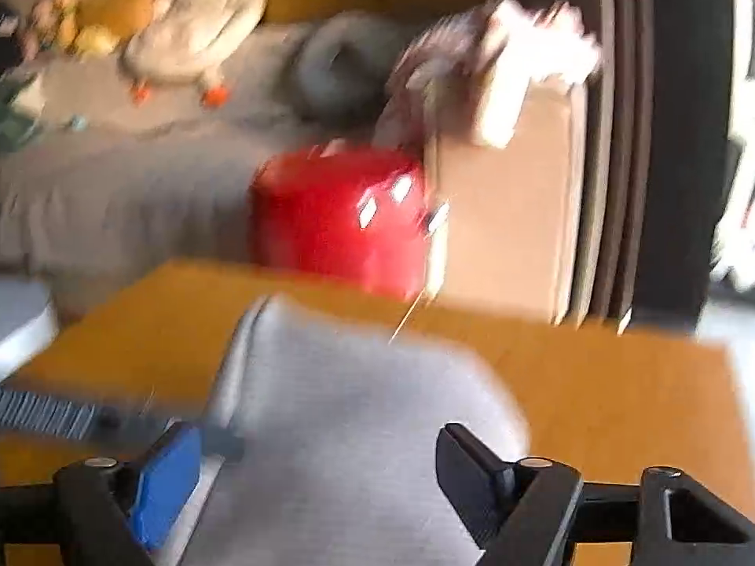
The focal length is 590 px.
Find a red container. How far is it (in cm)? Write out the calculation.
Location: (348, 215)
Edges: (252, 211), (425, 226)
Apparent size = √((425 − 252)² + (226 − 211)²) = 174 px
Real size ≈ 22.6 cm
Depth = focal length × real size / apparent size = 590 × 22.6 / 174 = 76.6 cm
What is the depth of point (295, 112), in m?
1.547
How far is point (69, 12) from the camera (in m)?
2.023
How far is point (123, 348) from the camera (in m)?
0.455
